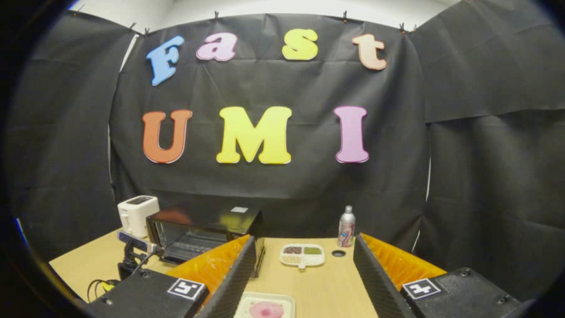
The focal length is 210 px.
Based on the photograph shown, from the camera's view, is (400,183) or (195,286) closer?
(195,286)

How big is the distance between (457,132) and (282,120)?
82.0 centimetres

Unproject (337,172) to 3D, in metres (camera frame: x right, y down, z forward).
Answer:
(0.249, 0.070, 0.896)

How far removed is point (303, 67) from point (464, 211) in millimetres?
1070

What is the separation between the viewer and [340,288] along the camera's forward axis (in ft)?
1.44

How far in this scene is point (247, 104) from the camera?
3.020ft

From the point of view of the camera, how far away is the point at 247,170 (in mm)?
919

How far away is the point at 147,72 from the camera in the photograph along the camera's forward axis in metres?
0.93

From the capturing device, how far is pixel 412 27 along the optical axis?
89.1 centimetres

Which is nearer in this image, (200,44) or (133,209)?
(133,209)

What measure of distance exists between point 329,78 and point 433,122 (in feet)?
1.94

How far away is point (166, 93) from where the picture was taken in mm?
935

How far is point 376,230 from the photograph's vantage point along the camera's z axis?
87.8 centimetres

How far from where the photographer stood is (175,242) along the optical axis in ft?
2.00

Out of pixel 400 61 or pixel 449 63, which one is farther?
pixel 400 61

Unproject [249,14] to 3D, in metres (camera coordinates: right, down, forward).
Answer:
(-0.233, -0.985, 0.916)

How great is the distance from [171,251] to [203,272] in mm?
641
